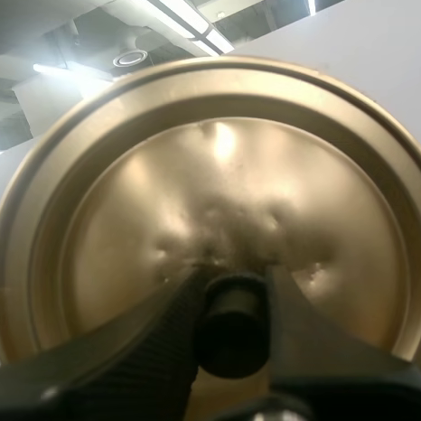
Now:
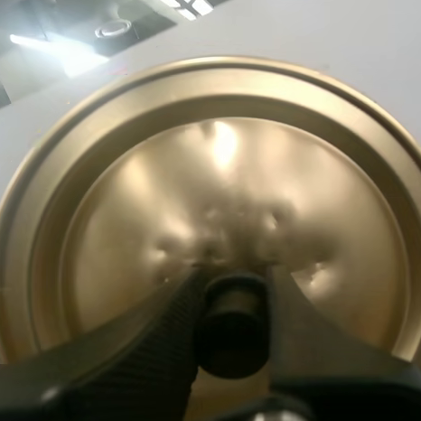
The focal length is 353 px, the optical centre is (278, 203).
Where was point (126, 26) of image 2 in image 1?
[142, 56]
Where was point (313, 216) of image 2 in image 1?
moved
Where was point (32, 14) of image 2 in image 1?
[54, 45]
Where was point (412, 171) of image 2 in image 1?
moved
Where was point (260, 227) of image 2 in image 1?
moved
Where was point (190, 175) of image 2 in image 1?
moved
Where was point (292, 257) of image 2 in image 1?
moved
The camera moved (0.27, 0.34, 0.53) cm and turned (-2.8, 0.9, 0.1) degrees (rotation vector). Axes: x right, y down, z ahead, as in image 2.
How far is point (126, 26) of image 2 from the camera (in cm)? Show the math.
Same point in image 1: (142, 56)
Lens distortion: small
Without the rotation = (142, 56) rotated by (2.8, -0.9, -0.1) degrees = (132, 35)
Disparity in y = 35 - 26 = 9 px, too small to triangulate
Depth by eye ≈ 24.3 cm
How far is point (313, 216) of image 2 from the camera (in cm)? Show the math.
Same point in image 1: it moved, so can't triangulate
Depth by eye ≈ 12.9 cm
